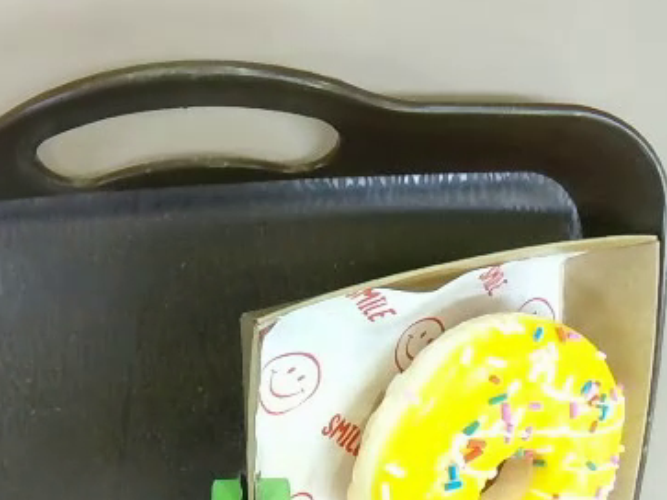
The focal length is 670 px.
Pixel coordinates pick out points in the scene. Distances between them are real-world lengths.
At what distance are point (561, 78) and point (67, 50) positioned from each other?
159 millimetres

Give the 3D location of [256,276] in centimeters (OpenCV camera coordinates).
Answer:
(-2.4, 0.8, 20.4)

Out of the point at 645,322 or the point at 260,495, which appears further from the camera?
the point at 645,322

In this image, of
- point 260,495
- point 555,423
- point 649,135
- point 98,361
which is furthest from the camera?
point 649,135

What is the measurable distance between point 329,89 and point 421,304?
0.199ft

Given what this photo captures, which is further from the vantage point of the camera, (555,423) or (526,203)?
(526,203)

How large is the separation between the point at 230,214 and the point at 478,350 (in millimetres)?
84

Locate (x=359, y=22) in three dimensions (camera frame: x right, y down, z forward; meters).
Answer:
(0.009, -0.071, 0.200)

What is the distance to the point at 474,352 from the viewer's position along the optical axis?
0.553 feet

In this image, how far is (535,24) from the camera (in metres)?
0.208

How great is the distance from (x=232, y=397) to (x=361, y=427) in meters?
0.052

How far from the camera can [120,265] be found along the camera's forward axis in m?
0.197

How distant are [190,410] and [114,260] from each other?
54 millimetres

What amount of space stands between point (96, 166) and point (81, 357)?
0.200 feet

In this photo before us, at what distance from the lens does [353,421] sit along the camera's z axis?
17.2cm

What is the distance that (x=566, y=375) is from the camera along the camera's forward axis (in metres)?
0.178

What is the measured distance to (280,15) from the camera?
0.642 ft

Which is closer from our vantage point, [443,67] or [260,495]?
[260,495]

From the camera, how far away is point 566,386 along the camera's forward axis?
0.587ft

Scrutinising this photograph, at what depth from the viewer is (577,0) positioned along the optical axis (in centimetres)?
20.9

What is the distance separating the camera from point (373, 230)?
0.207 m

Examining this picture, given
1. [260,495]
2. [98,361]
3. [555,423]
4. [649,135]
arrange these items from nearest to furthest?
1. [260,495]
2. [555,423]
3. [98,361]
4. [649,135]

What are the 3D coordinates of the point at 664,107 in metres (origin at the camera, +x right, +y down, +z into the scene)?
(0.121, -0.053, 0.219)
